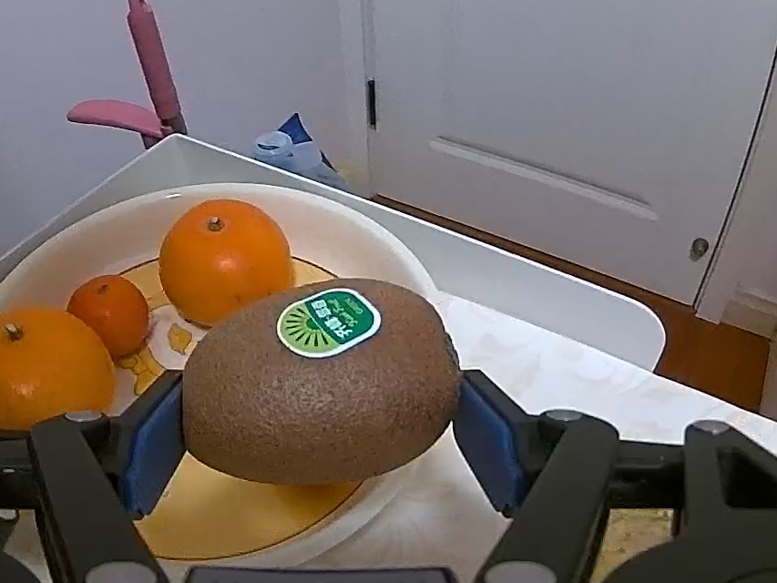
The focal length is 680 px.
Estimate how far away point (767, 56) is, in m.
0.881
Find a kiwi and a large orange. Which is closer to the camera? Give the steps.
Kiwi: at (270, 412), depth: about 11.9 cm
Large orange: at (225, 256), depth: about 28.5 cm
Comparison: 11.9 < 28.5
Answer: kiwi
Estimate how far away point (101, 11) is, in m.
0.855
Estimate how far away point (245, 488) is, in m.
0.244
